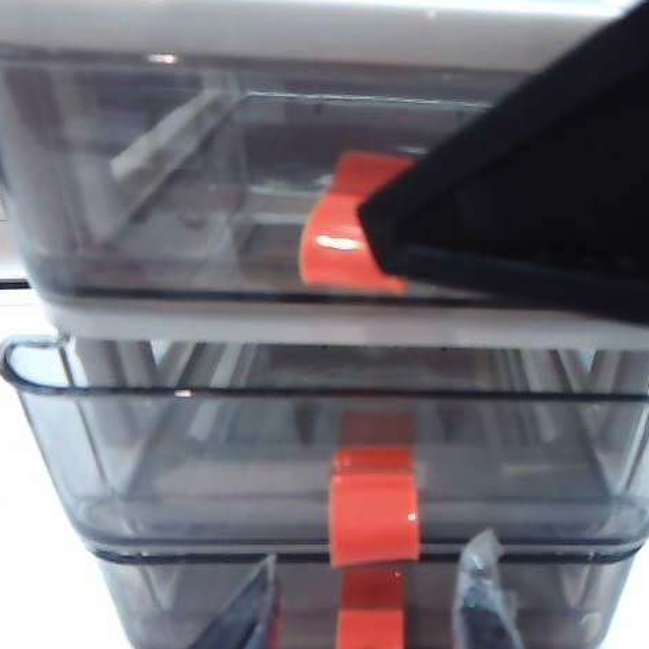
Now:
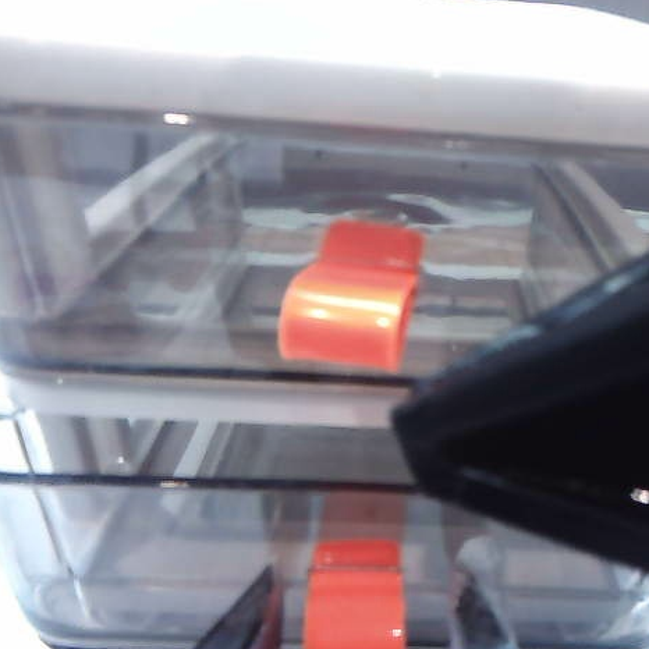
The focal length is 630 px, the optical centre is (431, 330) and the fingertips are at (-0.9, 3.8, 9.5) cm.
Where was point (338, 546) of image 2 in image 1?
[355, 452]
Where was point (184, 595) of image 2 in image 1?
[216, 503]
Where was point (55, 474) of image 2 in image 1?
[93, 387]
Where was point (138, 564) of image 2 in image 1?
[172, 484]
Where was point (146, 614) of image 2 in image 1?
[180, 526]
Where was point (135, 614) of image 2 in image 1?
[170, 526]
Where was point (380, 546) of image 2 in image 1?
[393, 451]
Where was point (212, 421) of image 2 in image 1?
[237, 343]
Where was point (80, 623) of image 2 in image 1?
[120, 532]
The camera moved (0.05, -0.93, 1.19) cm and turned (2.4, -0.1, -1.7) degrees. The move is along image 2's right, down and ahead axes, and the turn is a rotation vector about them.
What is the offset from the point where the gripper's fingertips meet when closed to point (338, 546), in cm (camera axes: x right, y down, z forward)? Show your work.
Same point in image 1: (355, 452)
Lens distortion: small
With the camera's turn undone = (355, 452) rotated by (-2.4, 0.1, 1.7) degrees = (351, 477)
Disparity in y = 477 - 546 = -69 px
Pixels from centre = 477 - 330 = 147 px
Depth = (focal length · move down - pixels from centre · move ahead) / disparity = (630 · (-0.93) - 147 · 1.19) / (-69) = (-585.9 - 174.93) / (-69) = -760.83 / (-69) = 11.0 cm
Right of the camera = (x - centre x) · depth / focal length = (338 - 431) · 11.0 / 630 = -1.6 cm
Down from the camera = (y - centre y) · depth / focal length = (546 - 330) · 11.0 / 630 = 3.8 cm
Offset = (right, down, depth) - fingertips = (-1.6, 3.8, 11.0) - (-0.9, 3.8, 9.5) = (-0.7, 0.0, 1.5) cm
Between the fingers? maybe
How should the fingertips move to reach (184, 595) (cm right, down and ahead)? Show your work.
Same point in image 1: (216, 503)
Lens distortion: small
With the camera's turn undone = (216, 503) rotated by (-2.4, 0.1, 1.7) degrees = (209, 525)
Disparity in y = 525 - 595 = -70 px
Pixels from centre = 525 - 330 = 195 px
Depth = (focal length · move down - pixels from centre · move ahead) / disparity = (630 · (-0.93) - 195 · 1.19) / (-70) = (-585.9 - 232.05) / (-70) = -817.95 / (-70) = 11.7 cm
Right of the camera = (x - centre x) · depth / focal length = (184 - 431) · 11.7 / 630 = -4.6 cm
Down from the camera = (y - centre y) · depth / focal length = (595 - 330) · 11.7 / 630 = 4.9 cm
Offset = (right, down, depth) - fingertips = (-4.6, 4.9, 11.7) - (-0.9, 3.8, 9.5) = (-3.7, 1.1, 2.2) cm
Between the fingers? no
